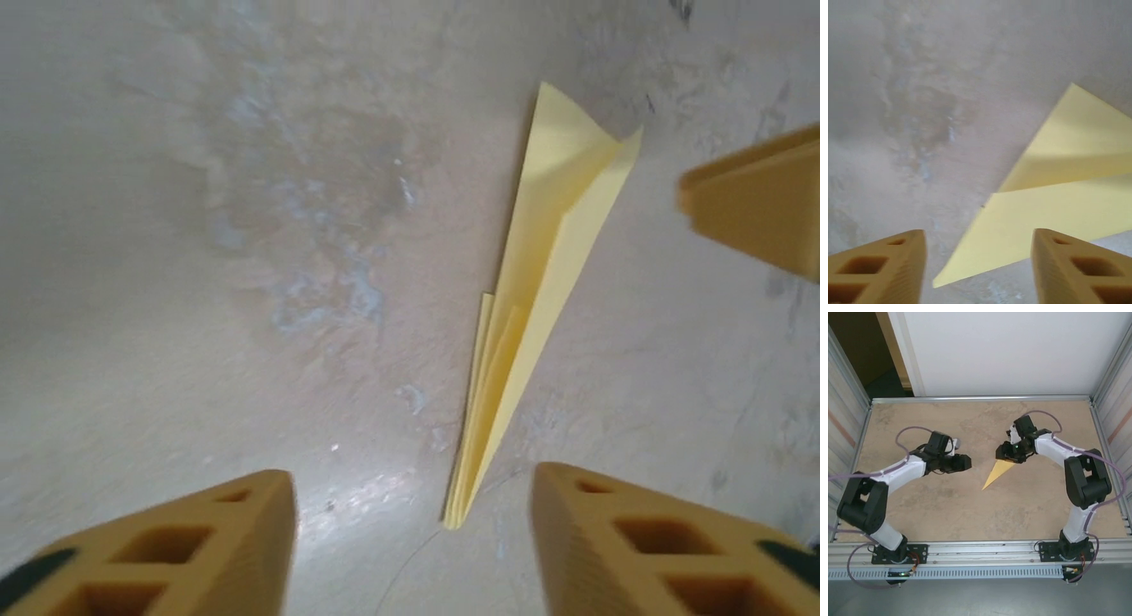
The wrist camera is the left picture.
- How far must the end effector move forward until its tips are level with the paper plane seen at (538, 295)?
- Still 140 millimetres.
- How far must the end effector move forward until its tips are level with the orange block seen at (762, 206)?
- Still 65 millimetres.
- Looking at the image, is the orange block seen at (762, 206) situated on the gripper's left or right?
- My answer: right.
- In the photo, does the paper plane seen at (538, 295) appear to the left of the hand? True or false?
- False
